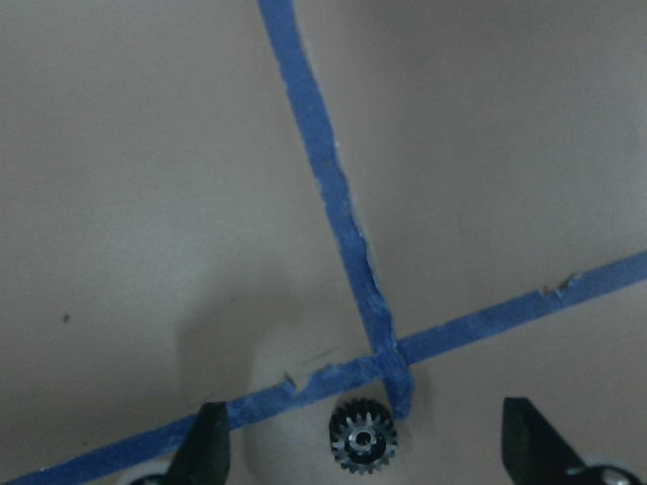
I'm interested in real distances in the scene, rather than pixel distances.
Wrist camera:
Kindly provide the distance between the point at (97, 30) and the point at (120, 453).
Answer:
~13.5 cm.
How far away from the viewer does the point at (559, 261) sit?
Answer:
~15.9 cm.
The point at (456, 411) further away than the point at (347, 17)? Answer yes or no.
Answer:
Yes.
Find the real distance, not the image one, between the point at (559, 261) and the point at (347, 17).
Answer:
~10.5 cm.
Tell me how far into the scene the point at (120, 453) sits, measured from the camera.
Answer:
~15.7 cm.
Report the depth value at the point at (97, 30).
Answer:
~13.7 cm.
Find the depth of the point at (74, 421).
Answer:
~15.5 cm.
